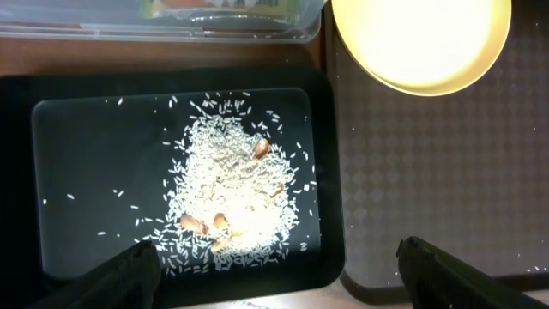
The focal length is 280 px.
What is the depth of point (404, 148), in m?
0.279
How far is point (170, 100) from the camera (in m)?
0.252
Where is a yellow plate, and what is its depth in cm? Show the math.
Location: (420, 43)
Edges: (346, 48), (502, 48)
Apparent size = 502 - 346 = 156 px
Physical size ~ 15.5 cm
Depth = focal length * physical size / apparent size = 280 * 15.5 / 156 = 27.8 cm
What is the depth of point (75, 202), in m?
0.241
